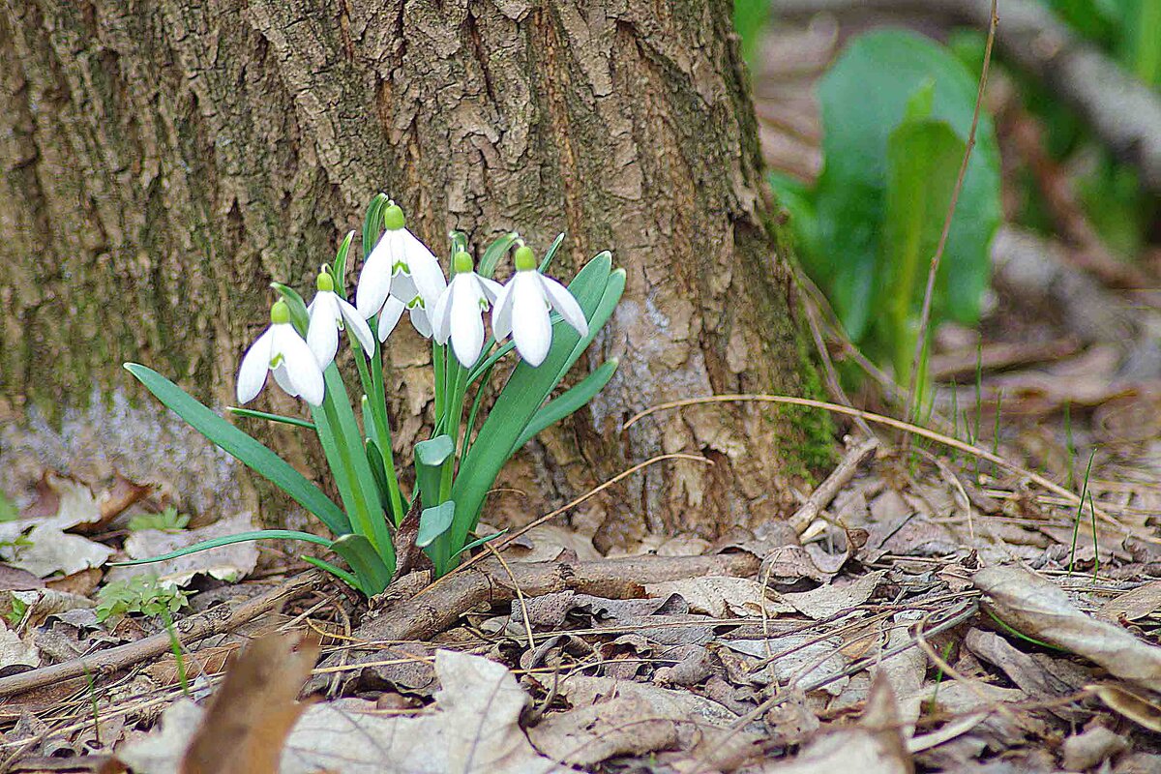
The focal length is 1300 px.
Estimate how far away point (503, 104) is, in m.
0.507
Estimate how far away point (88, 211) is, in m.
0.536
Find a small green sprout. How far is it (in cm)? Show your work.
Location: (138, 598)
Edges: (97, 601), (188, 594)
Size in the image = sqrt((188 - 97)**2 + (601 - 594)**2) = 91 px
Actual size ~ 3.5 cm
Depth = focal length * actual size / size in the image = 1300 * 3.5 / 91 = 50.0 cm
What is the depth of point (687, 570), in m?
0.502
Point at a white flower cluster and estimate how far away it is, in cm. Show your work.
Location: (426, 312)
Edges: (249, 350), (565, 288)
Size in the image = sqrt((565 - 249)**2 + (350 - 288)**2) = 322 px
Actual size ~ 10.7 cm
Depth = focal length * actual size / size in the image = 1300 * 10.7 / 322 = 43.2 cm
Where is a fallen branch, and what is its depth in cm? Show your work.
Location: (539, 581)
Edges: (354, 634), (751, 553)
Size in the image = sqrt((751 - 354)**2 + (634 - 553)**2) = 405 px
Actual size ~ 15.2 cm
Depth = focal length * actual size / size in the image = 1300 * 15.2 / 405 = 48.8 cm
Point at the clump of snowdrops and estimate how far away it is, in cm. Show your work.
Location: (460, 389)
Edges: (146, 559), (610, 256)
Size in the image = sqrt((610 - 146)**2 + (559 - 256)**2) = 554 px
Actual size ~ 19.9 cm
Depth = focal length * actual size / size in the image = 1300 * 19.9 / 554 = 46.7 cm
